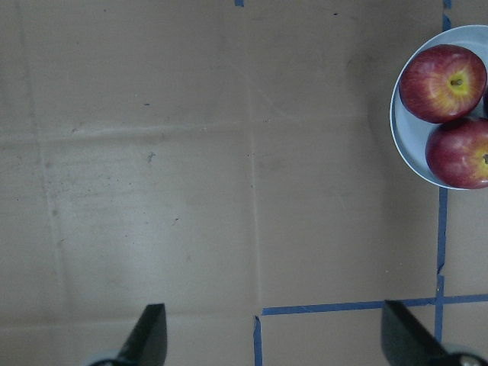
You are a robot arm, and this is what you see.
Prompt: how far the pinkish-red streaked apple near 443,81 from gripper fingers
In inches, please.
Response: Something like 11.7 in.

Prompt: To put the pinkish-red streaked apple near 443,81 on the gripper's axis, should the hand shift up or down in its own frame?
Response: The gripper should go up.

